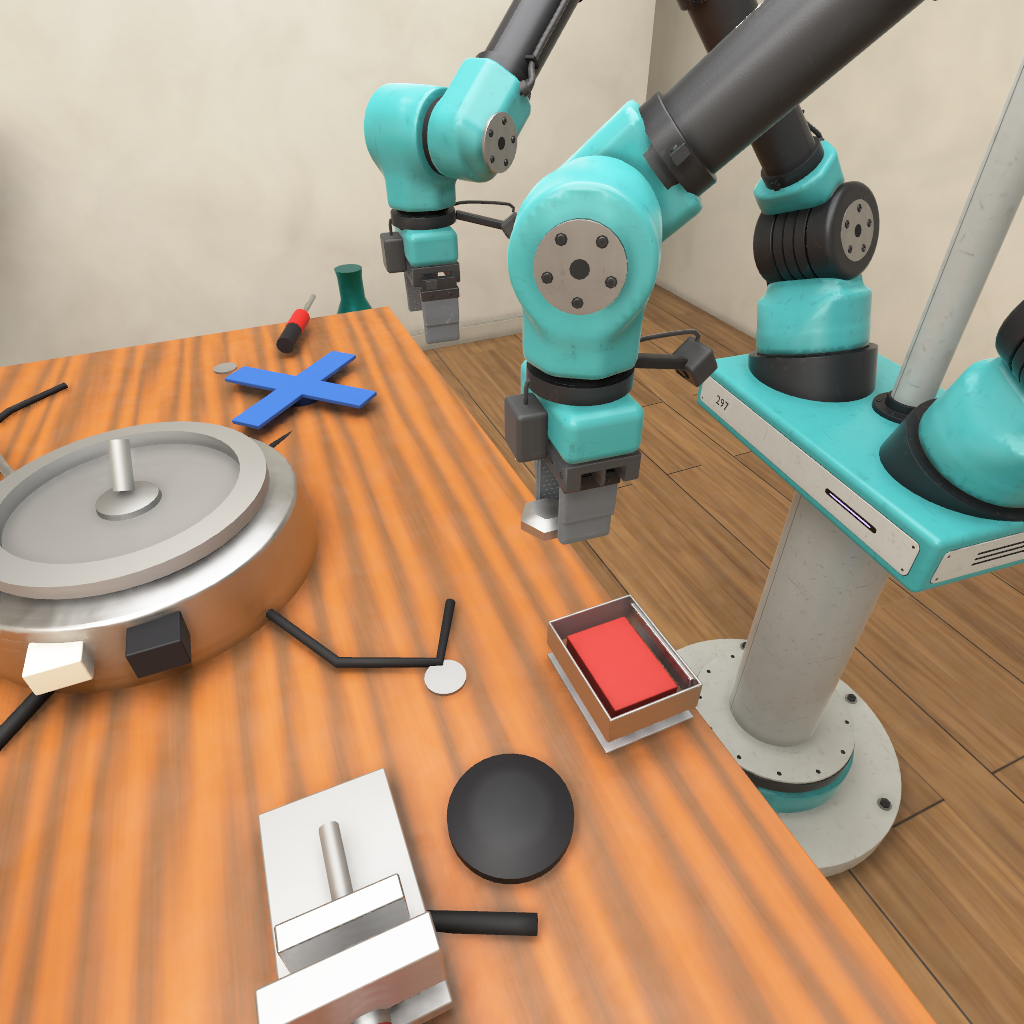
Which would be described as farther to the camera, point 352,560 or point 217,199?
point 217,199

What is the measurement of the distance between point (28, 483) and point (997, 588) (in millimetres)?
2178

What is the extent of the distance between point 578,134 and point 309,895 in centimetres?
301.6

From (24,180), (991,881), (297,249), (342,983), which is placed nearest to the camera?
(342,983)

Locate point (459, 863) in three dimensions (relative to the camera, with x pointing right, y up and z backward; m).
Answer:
(-0.043, -0.291, -0.535)

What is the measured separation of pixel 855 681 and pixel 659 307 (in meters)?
2.423

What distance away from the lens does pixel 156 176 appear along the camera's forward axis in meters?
2.287

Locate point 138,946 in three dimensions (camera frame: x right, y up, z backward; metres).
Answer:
(-0.283, -0.329, -0.490)

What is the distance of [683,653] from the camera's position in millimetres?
1557

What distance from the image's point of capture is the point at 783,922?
49.8 cm

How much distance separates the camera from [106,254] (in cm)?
235.9

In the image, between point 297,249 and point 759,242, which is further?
point 297,249

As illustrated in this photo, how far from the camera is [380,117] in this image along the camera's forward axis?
2.045 feet

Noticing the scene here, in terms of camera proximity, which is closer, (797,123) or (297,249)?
(797,123)

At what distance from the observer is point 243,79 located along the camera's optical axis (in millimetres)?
2230

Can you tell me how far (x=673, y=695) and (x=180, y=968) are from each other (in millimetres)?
445

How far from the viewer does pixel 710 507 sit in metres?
2.080

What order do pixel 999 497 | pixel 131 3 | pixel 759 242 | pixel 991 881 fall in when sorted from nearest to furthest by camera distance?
pixel 999 497 → pixel 759 242 → pixel 991 881 → pixel 131 3

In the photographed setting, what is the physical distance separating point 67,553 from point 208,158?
2.170 meters

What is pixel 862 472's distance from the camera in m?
0.789

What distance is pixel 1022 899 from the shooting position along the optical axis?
1.166m

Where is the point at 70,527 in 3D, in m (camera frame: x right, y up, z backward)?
(-0.500, -0.018, -0.732)

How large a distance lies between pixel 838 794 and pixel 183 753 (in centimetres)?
120.7
